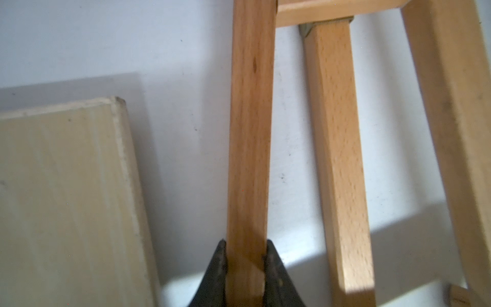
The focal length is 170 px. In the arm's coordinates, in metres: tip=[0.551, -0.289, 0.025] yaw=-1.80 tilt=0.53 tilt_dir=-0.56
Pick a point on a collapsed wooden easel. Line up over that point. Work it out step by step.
Collapsed wooden easel: pixel (440, 22)
Where the gripper would land: (244, 247)
Gap right in the image ≈ 0.096 m
Gap up in the image ≈ 0.109 m
Image right, in the arm's axes = (cos(yaw), sin(yaw)) = (cos(-1.80), sin(-1.80)) = (-0.227, -0.974)
Image up, in the arm's axes = (-sin(yaw), cos(yaw)) = (0.974, -0.227)
Move = gap right × image right + gap up × image up = 0.096 × (-0.227, -0.974) + 0.109 × (0.974, -0.227) = (0.084, -0.118) m
Target = tip + move = (0.551, -0.289) + (0.084, -0.118) = (0.635, -0.407) m
Distance to move = √(0.084² + (-0.118)²) = 0.145 m
Lined up to begin with (within 0.02 m)? 0.145 ≥ 0.02, so no
